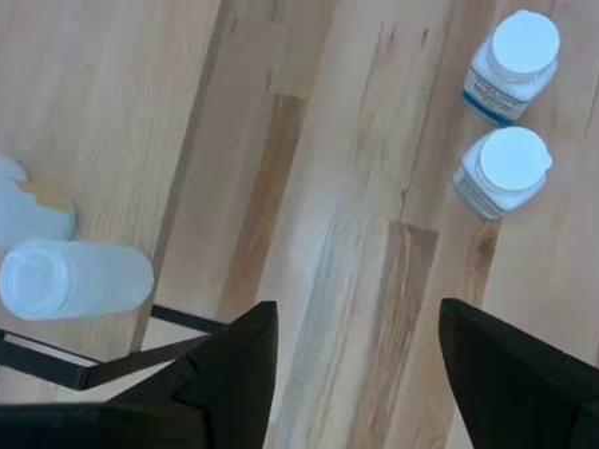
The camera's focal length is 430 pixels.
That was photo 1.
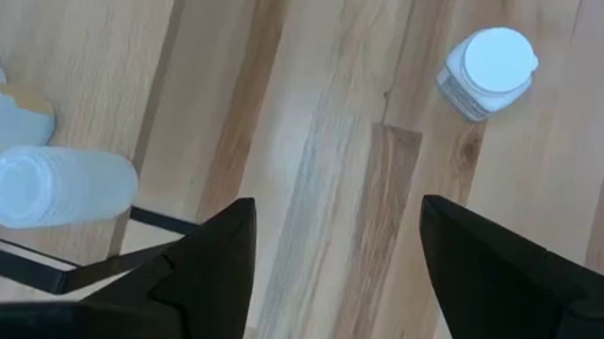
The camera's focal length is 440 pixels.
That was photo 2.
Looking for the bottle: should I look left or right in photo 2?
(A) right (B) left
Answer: B
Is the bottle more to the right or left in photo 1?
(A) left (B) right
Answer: B
